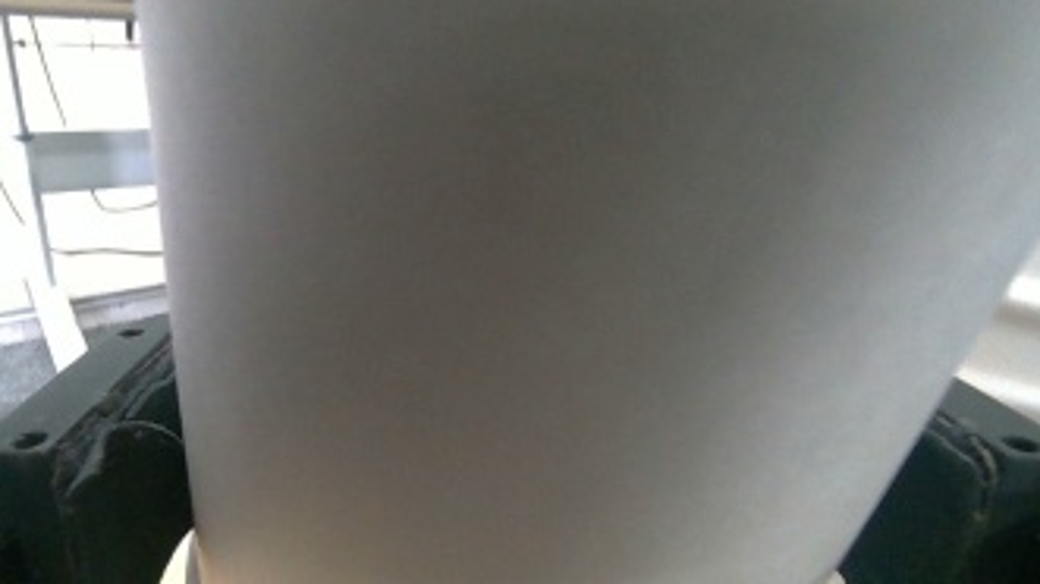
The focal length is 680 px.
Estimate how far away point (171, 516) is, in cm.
8.0
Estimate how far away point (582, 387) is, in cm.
4.6
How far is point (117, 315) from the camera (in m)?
1.599
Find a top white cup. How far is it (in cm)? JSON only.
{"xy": [535, 340], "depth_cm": 4.4}
